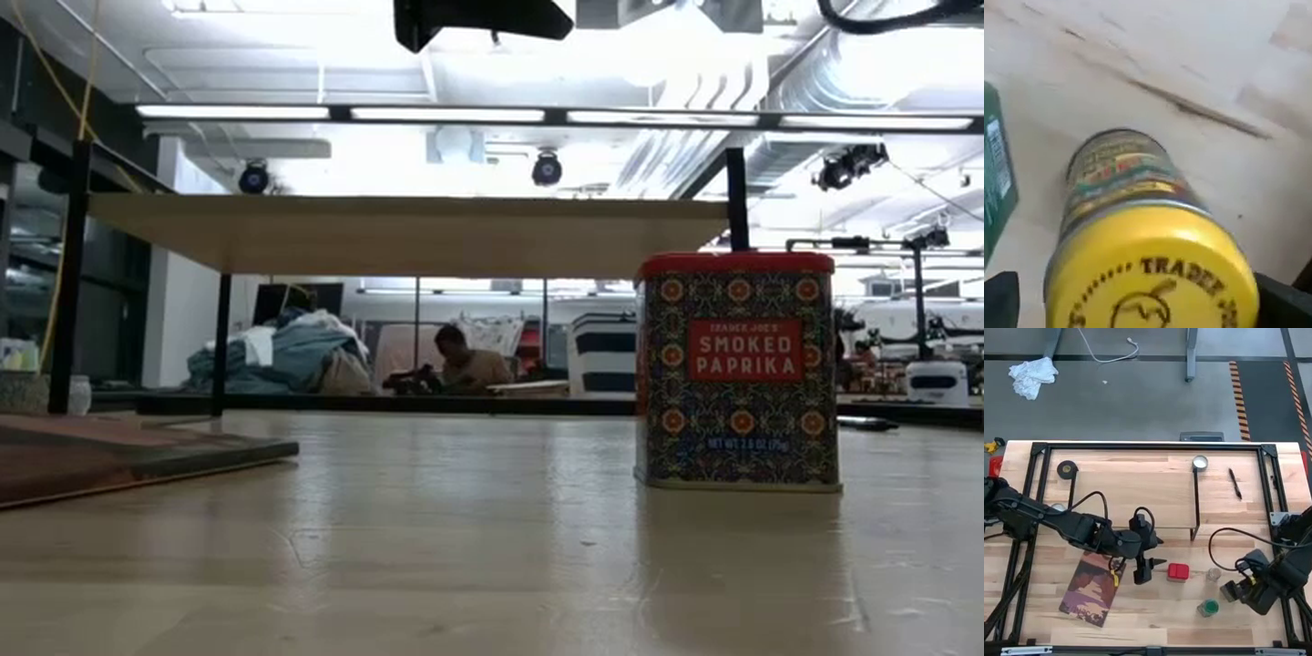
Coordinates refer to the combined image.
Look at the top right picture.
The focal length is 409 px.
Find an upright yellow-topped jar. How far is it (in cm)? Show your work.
Position in the image: (1151, 299)
Endpoints: (1055, 247), (1256, 288)
Size in the image = √((1256 − 1055)² + (288 − 247)²) = 205 px
Real size ≈ 4.5 cm
Distance = focal length × real size ÷ size in the image = 409 × 4.5 ÷ 205 = 9.0 cm
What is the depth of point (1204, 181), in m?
0.195
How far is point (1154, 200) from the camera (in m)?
0.094
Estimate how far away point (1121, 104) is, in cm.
18.1
